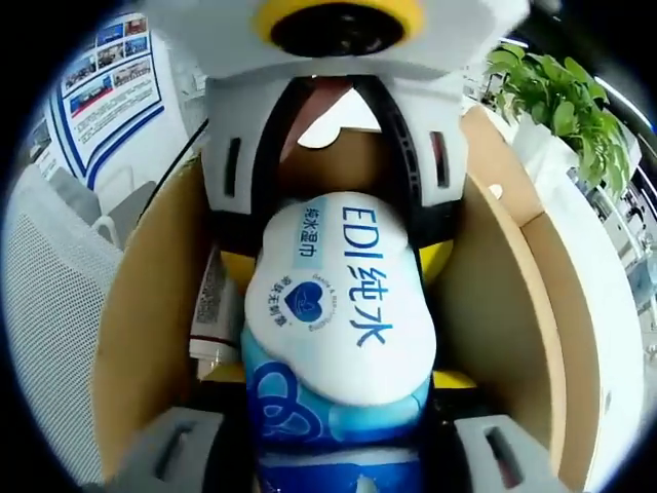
Work out how far the box @ <503, 308> is from the camera's viewpoint.
[a] 2.5 inches
[b] 1.0 inches
[c] 1.6 inches

[a] 2.5 inches

Work out how far the pack @ <339, 308> is from the camera's viewpoint.
[a] 4.4 inches
[b] 3.0 inches

[b] 3.0 inches

Work out how far the spot at pixel <359, 230> is from the camera's viewpoint.
[a] 2.1 inches
[b] 1.2 inches
[c] 7.1 inches
[d] 3.9 inches

[d] 3.9 inches

Work out how far the spot at pixel <467, 256> is from the camera's viewpoint.
[a] 2.3 inches
[b] 3.5 inches

[b] 3.5 inches

Work out how far the spot at pixel <190, 363> is from the camera's viewpoint.
[a] 3.9 inches
[b] 2.3 inches

[a] 3.9 inches

